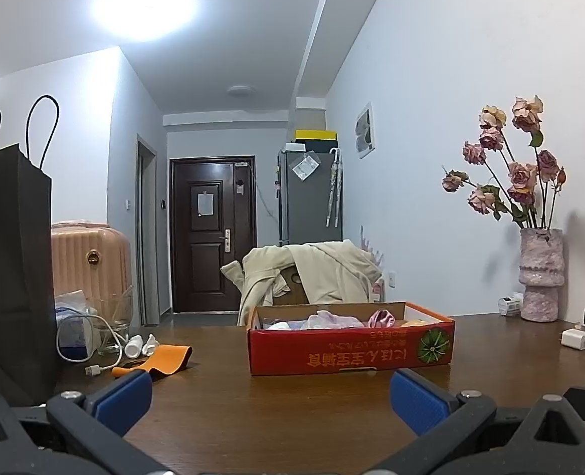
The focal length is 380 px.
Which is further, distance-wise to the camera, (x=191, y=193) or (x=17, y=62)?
(x=191, y=193)

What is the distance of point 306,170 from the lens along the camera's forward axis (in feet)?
10.919

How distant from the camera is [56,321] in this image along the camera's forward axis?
0.551 metres

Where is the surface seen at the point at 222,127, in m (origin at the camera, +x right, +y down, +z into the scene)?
(-0.927, -1.520, 4.899)

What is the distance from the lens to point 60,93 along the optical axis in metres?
2.647

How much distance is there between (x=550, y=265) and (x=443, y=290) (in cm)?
78.3

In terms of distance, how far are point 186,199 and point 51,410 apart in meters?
5.063

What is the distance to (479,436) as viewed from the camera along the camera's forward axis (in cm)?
7.7

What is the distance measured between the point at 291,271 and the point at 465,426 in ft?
4.420

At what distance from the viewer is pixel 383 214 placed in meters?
2.323

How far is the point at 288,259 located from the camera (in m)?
1.418

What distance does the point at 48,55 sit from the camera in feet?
8.361

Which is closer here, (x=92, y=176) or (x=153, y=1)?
(x=153, y=1)

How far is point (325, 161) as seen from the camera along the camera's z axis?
3.346 metres

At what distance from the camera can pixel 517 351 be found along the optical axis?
575mm

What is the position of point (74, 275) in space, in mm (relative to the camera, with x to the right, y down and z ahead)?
(-425, 66, 643)

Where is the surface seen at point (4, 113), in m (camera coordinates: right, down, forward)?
(-2.612, -1.245, 2.565)

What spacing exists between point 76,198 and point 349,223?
2.270m

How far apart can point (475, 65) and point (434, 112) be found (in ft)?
1.273

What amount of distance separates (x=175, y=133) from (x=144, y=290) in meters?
2.267

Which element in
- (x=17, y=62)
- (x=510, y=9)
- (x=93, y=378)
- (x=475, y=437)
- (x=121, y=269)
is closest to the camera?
(x=475, y=437)

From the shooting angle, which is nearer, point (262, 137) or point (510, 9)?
point (510, 9)

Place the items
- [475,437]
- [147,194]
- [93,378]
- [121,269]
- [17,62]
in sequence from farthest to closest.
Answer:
1. [147,194]
2. [17,62]
3. [121,269]
4. [93,378]
5. [475,437]
